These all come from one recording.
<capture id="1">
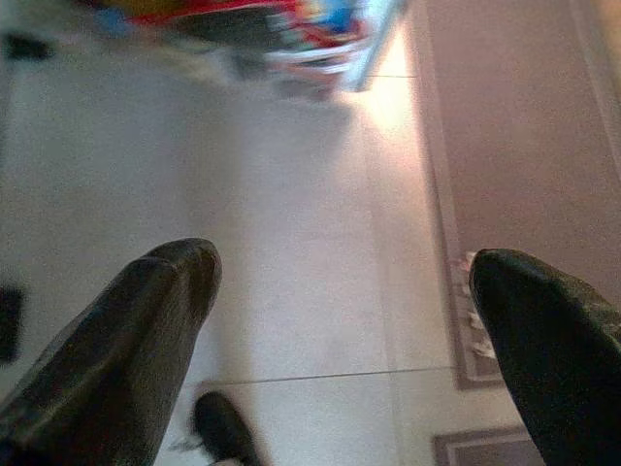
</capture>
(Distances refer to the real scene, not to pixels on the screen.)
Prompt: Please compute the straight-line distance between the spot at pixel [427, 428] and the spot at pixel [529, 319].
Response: About 65.6 centimetres.

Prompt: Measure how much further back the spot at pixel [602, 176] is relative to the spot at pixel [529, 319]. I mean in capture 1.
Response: About 74.3 centimetres.

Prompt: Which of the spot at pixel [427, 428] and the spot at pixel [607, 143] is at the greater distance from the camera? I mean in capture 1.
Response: The spot at pixel [607, 143].

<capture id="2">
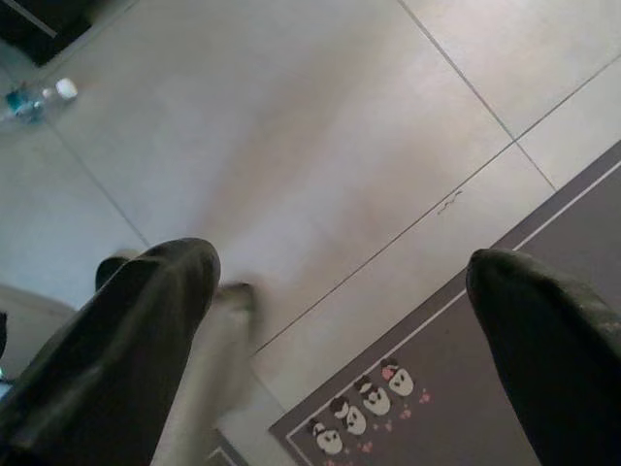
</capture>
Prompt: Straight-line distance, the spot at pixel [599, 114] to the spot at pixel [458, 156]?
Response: About 24.2 centimetres.

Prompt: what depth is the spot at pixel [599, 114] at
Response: About 63.4 centimetres.

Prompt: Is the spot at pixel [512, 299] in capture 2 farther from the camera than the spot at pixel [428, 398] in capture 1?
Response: No.

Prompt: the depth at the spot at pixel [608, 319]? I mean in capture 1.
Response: About 6.4 centimetres.

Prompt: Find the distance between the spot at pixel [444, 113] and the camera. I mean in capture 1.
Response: About 79.0 centimetres.

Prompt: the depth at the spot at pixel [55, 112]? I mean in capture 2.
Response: About 60.9 centimetres.

